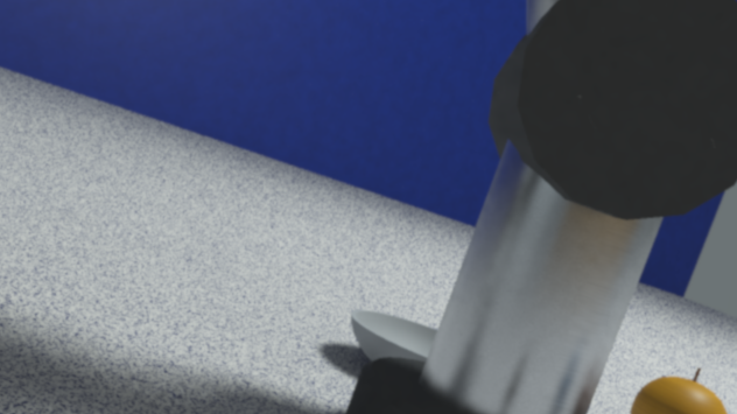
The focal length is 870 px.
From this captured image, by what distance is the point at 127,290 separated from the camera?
55.2cm

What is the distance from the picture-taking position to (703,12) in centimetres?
36.2

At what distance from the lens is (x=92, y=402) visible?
34.7 cm

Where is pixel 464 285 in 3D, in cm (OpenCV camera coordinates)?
(4.5, 3.7, 41.2)

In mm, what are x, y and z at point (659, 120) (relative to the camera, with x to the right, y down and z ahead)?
(120, -36, 364)

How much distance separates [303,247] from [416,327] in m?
0.48

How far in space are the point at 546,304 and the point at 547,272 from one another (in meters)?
0.01

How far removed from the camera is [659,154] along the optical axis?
14.34 inches

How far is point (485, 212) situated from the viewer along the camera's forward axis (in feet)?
1.37

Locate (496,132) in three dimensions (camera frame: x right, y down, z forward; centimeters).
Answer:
(6.7, -3.9, 45.9)

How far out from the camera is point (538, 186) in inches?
15.38

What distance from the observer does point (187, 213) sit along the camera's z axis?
1.03 m

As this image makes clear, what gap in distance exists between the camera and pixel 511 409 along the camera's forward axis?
388mm

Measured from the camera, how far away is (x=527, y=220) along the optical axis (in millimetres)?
391

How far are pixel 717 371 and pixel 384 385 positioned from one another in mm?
1200
